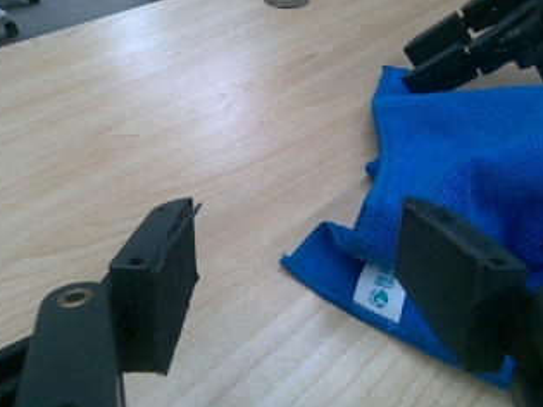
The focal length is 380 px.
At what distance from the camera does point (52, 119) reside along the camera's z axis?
0.252m

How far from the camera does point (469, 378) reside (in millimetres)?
151

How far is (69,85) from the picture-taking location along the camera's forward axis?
0.919ft

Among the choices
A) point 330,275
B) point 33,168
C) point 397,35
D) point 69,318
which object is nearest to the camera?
point 69,318

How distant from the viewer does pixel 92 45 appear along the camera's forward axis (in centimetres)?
32.2

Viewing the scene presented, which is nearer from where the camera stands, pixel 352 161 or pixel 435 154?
pixel 435 154

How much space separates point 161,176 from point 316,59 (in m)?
0.176

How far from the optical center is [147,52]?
31.6cm

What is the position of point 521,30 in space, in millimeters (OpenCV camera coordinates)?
(142, -98, 216)

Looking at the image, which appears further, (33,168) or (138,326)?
(33,168)

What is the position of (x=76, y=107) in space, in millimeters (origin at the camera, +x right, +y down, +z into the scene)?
(-140, -69, 262)

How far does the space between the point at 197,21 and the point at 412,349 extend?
1.104ft

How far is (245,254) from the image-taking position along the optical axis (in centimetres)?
18.6

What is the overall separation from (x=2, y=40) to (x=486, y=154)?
1902 mm

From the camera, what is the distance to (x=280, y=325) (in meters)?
0.163

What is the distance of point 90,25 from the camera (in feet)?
1.146

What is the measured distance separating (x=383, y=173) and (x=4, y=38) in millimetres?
1868

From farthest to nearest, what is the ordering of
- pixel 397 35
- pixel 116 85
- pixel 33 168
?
pixel 397 35 → pixel 116 85 → pixel 33 168

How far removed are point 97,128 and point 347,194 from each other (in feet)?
0.556

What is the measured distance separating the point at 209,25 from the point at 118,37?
0.278ft

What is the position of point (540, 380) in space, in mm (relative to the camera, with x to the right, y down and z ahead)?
(44, 29, 62)

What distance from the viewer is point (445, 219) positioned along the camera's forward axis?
8.6 centimetres

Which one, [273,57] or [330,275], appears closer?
[330,275]
